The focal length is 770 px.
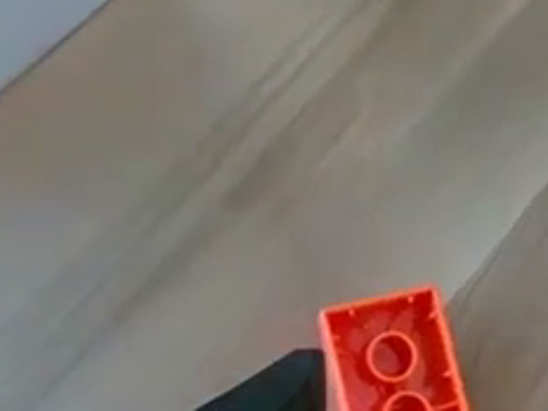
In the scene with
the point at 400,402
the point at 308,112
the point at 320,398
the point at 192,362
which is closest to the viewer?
the point at 320,398

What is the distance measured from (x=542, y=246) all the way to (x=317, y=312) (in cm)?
7.1

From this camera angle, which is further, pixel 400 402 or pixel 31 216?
pixel 31 216

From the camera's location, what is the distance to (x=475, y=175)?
0.753 feet

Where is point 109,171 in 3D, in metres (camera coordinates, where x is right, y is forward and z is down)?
(-0.044, 0.230, -0.009)

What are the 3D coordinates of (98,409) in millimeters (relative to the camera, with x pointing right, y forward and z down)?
(-45, 212, 54)

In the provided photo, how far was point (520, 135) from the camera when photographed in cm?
23.3

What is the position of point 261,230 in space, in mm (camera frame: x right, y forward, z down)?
(-3, 225, 7)

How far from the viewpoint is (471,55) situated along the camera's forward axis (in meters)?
0.241

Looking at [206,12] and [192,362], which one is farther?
[206,12]

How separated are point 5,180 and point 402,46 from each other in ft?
0.397

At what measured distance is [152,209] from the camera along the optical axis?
8.93 inches

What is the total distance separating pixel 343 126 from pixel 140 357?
0.289ft

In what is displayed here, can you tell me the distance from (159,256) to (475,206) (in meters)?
0.093

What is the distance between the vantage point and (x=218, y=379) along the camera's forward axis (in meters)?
0.214

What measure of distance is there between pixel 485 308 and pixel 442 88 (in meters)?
0.070

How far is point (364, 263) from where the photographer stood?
0.222 m

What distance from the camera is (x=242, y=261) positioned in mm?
223

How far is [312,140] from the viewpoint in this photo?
23.3 cm

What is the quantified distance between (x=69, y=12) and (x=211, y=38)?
0.127 ft

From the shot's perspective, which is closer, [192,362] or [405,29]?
[192,362]

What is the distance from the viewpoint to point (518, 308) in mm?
218

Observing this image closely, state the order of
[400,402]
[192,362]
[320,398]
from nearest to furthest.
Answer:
[320,398]
[400,402]
[192,362]
